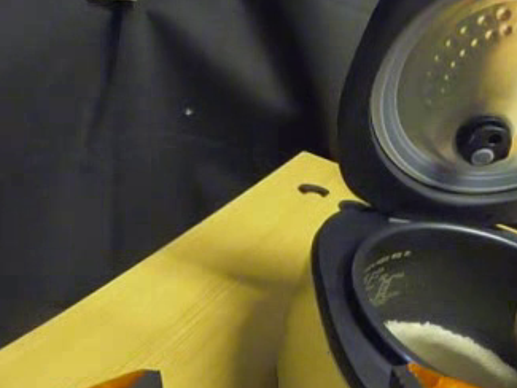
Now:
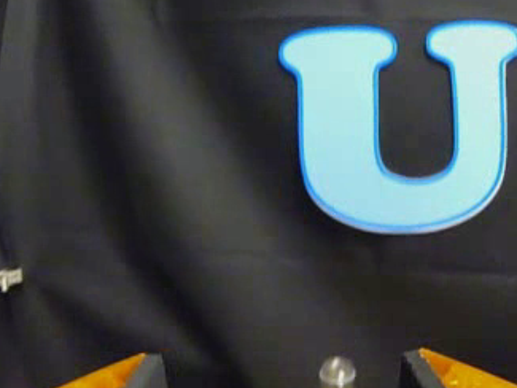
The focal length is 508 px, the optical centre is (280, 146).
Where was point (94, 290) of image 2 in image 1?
[200, 21]
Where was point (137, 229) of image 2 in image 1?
out of view
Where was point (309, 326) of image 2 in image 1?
hidden
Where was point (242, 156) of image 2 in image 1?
out of view
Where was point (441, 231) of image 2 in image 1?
out of view
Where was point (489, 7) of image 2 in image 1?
out of view
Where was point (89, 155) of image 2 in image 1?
out of view
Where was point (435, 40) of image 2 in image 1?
out of view
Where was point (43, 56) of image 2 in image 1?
out of view
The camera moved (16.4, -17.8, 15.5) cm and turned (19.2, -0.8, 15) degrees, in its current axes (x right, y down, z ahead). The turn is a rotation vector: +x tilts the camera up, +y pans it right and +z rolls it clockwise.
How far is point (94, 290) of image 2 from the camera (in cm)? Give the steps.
Match in image 1: (200, 21)
Lens distortion: too large to triangulate
Depth ~ 79.6 cm
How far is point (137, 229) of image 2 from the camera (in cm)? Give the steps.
Match in image 1: out of view, so can't triangulate
Depth ~ 78.4 cm
